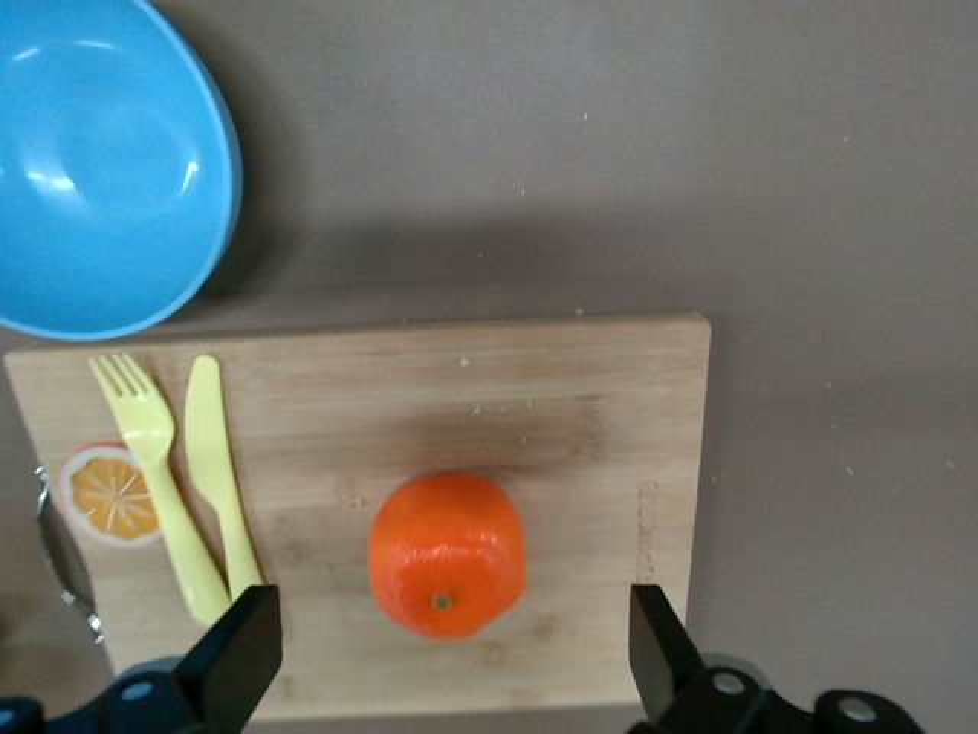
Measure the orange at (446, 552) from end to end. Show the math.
Actual size ≈ 7.3 cm
Edges: (446, 473), (446, 636)
Size in the image = 636 − 473 = 163 px
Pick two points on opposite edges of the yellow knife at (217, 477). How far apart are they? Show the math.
Actual size ≈ 2.2 cm
Edges: (193, 482), (235, 474)
Size in the image = √((235 − 193)² + (482 − 474)²) = 43 px
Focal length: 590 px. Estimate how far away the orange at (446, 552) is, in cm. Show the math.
Depth = focal length × actual size ÷ size in the image = 590 × 7.3 ÷ 163 = 26.4 cm
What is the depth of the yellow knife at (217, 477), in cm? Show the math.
Depth = focal length × actual size ÷ size in the image = 590 × 2.2 ÷ 43 = 30.2 cm
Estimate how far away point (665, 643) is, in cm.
11.9
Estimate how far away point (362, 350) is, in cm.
27.5
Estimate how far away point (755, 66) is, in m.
0.250
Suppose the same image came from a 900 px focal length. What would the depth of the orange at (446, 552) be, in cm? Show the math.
Depth = focal length × actual size ÷ size in the image = 900 × 7.3 ÷ 163 = 40.3 cm
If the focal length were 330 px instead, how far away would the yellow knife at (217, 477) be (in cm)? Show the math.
Depth = focal length × actual size ÷ size in the image = 330 × 2.2 ÷ 43 = 16.9 cm
